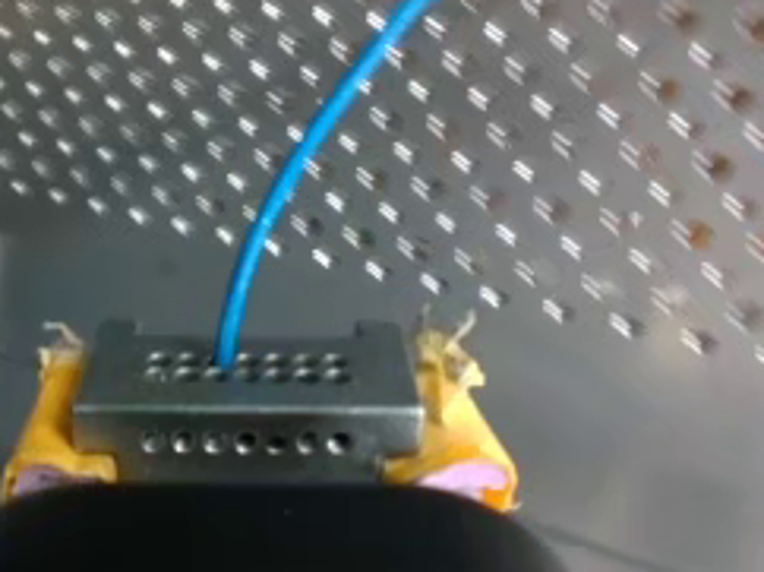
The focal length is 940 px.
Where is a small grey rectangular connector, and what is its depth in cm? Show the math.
Location: (304, 415)
Endpoints: (77, 402), (421, 402)
Size in the image = 421 − 77 = 344 px
Physical size ≈ 4.3 cm
Distance = focal length × physical size / size in the image = 940 × 4.3 / 344 = 11.8 cm
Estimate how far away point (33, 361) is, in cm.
39.2
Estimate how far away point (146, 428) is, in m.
0.117
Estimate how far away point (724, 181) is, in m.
0.269
